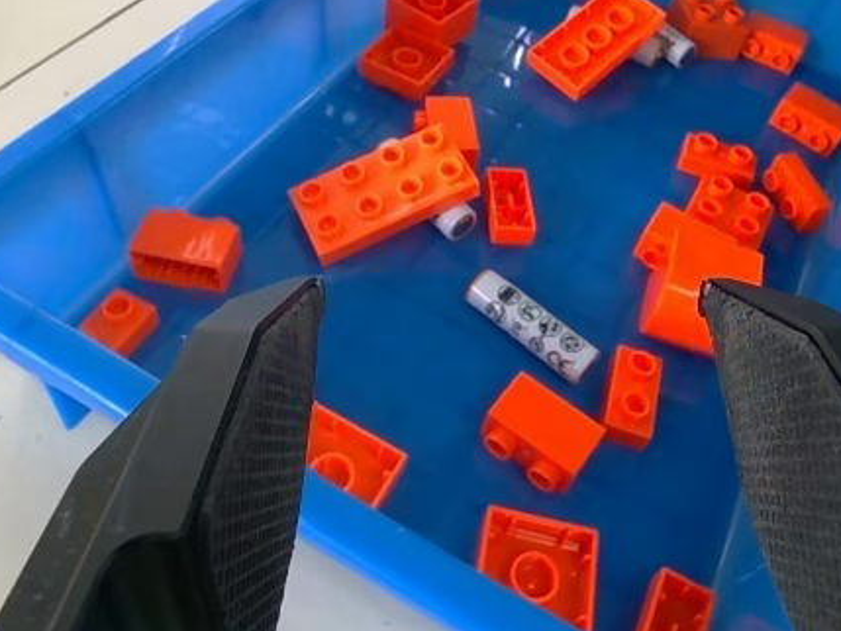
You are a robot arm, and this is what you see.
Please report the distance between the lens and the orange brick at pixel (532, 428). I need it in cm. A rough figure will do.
around 22 cm
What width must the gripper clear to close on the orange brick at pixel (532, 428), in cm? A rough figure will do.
around 3 cm
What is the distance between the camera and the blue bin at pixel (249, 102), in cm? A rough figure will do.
around 28 cm
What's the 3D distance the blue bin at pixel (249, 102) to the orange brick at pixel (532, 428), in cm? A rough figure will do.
around 15 cm
